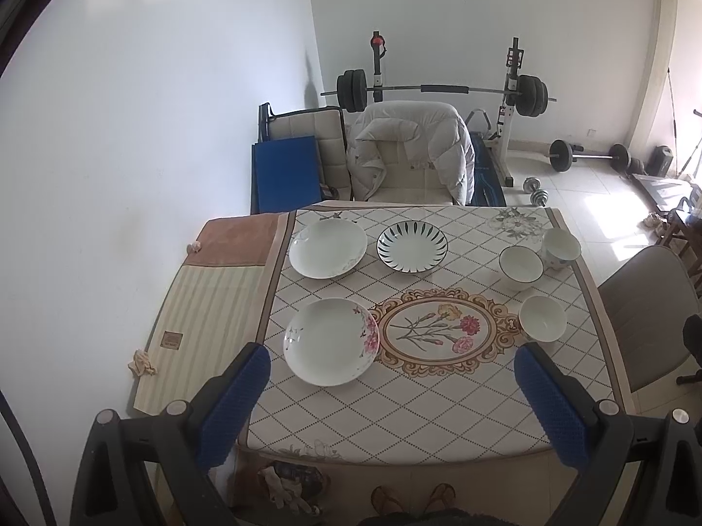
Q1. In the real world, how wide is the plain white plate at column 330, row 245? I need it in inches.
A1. around 8.5 in

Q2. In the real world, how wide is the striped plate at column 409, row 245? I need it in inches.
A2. around 7.2 in

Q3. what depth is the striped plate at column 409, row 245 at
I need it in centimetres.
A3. around 78.6 cm

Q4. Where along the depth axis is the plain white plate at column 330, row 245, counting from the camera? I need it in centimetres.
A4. around 80.1 cm

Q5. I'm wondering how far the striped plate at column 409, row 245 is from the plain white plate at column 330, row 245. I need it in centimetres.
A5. around 21.2 cm

